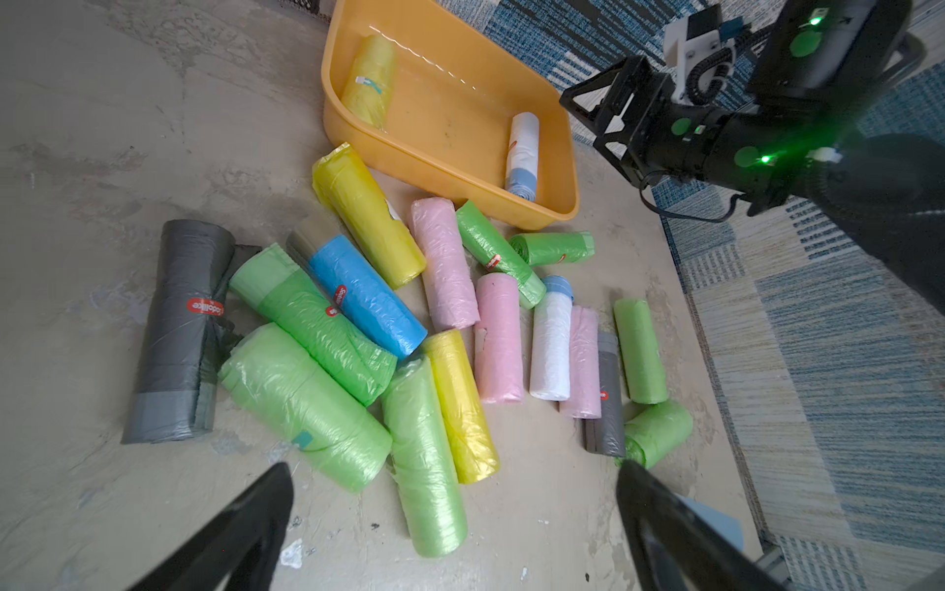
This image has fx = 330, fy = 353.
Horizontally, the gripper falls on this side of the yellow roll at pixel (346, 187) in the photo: right
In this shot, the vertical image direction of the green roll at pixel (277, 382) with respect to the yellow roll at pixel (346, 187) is down.
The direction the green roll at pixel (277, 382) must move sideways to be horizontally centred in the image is right.
